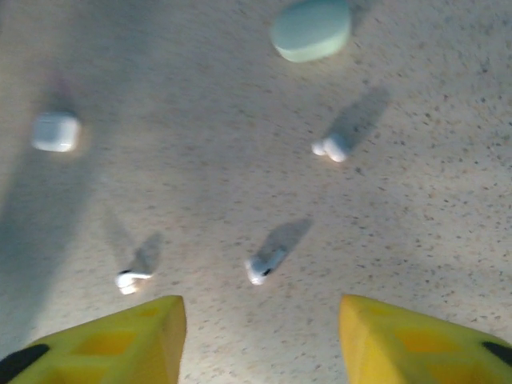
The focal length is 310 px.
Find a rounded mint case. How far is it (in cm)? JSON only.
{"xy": [310, 28], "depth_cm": 22.8}
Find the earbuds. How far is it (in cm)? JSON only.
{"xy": [266, 265], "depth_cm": 23.4}
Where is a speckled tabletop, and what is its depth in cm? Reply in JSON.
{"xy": [448, 200], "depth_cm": 20.3}
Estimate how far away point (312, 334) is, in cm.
22.6
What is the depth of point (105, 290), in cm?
30.7
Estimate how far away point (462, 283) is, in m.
0.195
